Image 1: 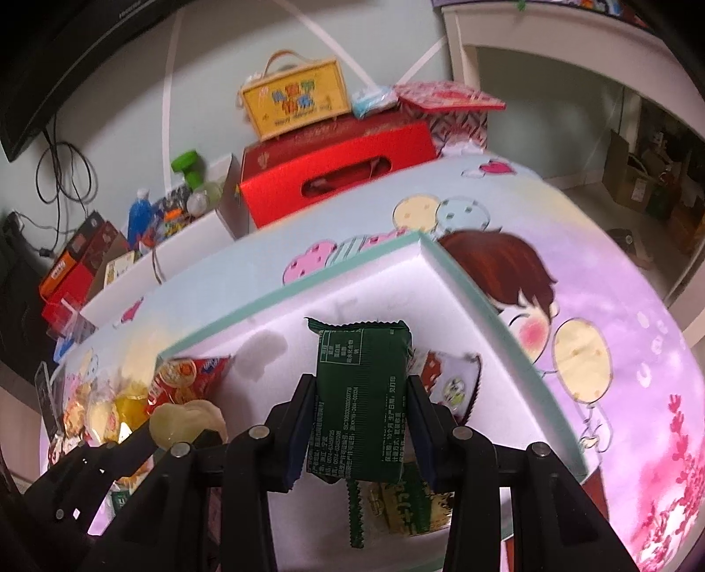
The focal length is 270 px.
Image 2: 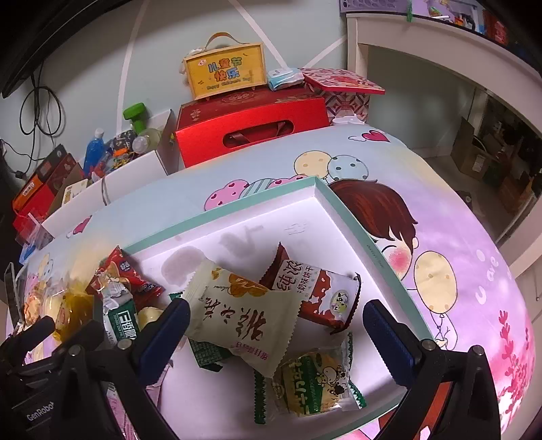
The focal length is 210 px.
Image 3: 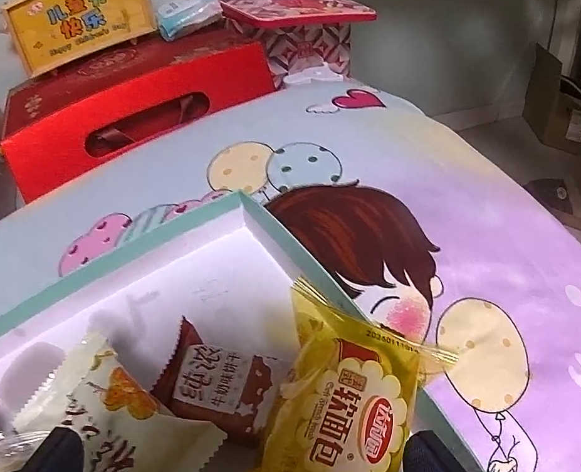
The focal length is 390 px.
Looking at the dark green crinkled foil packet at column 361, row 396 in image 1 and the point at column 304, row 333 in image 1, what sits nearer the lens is the dark green crinkled foil packet at column 361, row 396 in image 1.
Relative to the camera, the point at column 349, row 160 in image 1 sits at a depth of 38.3 centimeters.
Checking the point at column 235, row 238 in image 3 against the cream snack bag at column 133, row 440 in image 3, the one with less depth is the cream snack bag at column 133, row 440 in image 3.
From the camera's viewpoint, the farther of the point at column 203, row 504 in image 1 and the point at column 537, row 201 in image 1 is the point at column 537, row 201 in image 1.
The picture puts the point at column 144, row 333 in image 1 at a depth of 28.9 centimeters.
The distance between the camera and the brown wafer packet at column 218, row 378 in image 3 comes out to 15.9 centimeters.
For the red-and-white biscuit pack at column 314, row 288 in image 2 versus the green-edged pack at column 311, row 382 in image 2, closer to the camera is the green-edged pack.
